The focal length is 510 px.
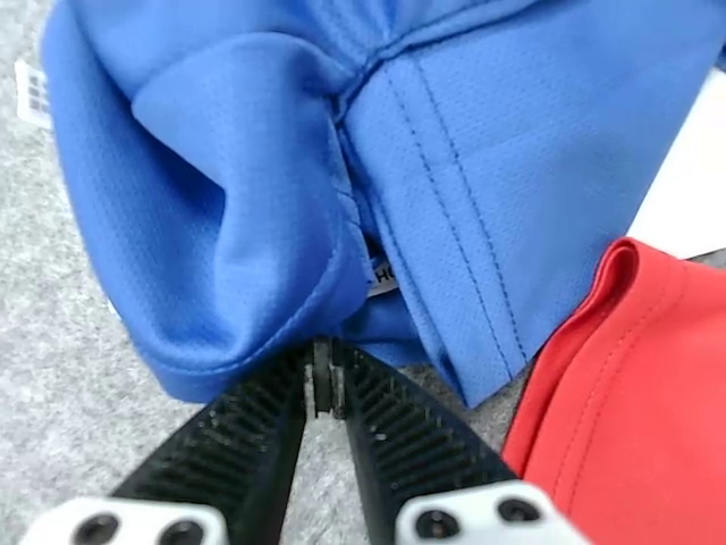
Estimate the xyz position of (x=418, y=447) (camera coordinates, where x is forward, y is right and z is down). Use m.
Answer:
(0.089, 0.012, 0.031)

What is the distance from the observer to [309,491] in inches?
5.61

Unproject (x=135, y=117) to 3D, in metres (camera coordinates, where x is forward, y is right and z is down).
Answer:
(0.095, -0.039, -0.027)

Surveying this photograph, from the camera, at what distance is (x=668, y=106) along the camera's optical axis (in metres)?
0.111

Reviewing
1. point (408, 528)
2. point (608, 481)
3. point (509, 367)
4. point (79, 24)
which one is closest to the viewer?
point (408, 528)

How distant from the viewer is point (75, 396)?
143 millimetres

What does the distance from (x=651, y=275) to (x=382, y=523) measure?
0.087 metres

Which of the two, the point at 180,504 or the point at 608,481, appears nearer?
the point at 180,504

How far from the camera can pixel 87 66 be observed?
93 mm

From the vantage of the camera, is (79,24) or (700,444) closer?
(79,24)

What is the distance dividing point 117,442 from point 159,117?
0.096m

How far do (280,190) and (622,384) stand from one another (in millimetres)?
112

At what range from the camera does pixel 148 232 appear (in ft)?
0.322

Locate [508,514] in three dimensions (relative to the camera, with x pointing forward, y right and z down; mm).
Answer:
(76, 23, 36)

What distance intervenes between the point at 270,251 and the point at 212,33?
1.43 inches

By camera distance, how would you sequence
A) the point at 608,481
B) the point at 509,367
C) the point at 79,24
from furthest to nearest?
the point at 608,481, the point at 509,367, the point at 79,24

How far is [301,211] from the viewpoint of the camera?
0.090 meters

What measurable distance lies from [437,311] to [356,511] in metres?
0.067

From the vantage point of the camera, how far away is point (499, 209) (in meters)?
0.107

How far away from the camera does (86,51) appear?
0.093 metres

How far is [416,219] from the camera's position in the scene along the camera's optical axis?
0.105m

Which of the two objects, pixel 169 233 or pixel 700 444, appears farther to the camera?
pixel 700 444

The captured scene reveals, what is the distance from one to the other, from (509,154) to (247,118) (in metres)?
0.053
